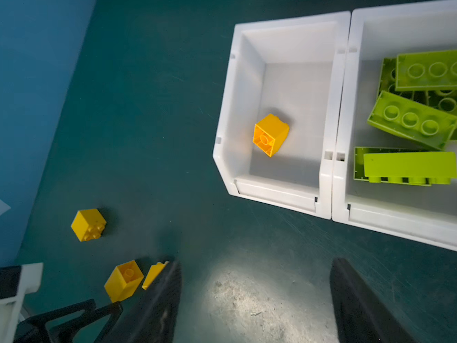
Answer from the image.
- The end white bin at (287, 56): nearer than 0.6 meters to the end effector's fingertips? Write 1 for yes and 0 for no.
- 1
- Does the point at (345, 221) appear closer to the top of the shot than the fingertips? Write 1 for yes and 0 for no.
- 1.
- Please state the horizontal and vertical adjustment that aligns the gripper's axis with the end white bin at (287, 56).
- Right by 4.7 centimeters, up by 5.5 centimeters.
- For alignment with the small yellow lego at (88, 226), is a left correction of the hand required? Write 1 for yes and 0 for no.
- 1
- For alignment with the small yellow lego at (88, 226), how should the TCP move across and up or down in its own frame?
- Left by 26.6 centimeters, down by 19.1 centimeters.
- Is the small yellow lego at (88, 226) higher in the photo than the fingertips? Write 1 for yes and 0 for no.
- 1.
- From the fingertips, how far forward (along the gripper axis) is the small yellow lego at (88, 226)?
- Approximately 22.6 centimeters.
